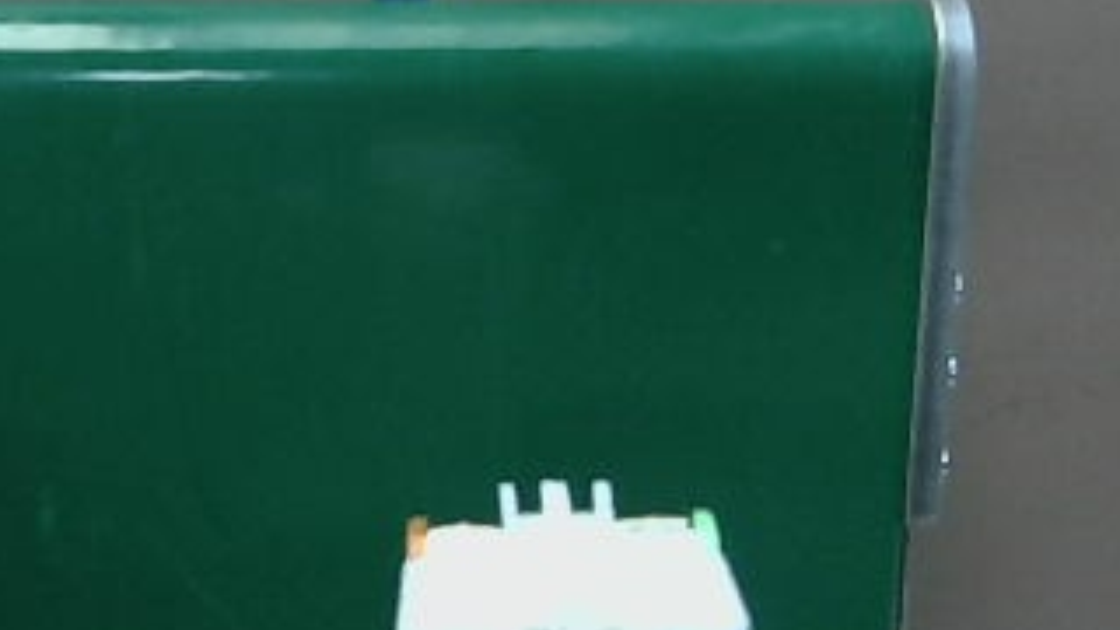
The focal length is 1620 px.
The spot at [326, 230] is seven centimetres above the table.
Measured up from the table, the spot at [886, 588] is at seven centimetres.
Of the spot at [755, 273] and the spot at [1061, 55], the spot at [755, 273] is higher.
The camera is thirty centimetres above the table.
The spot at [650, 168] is seven centimetres above the table.
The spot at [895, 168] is seven centimetres above the table.
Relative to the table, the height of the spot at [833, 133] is seven centimetres.
